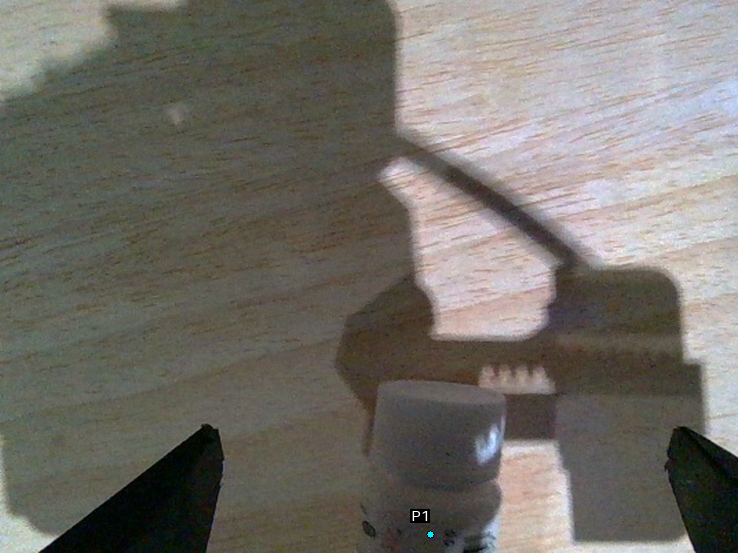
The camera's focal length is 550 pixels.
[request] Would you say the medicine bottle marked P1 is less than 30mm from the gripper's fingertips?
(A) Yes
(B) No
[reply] A
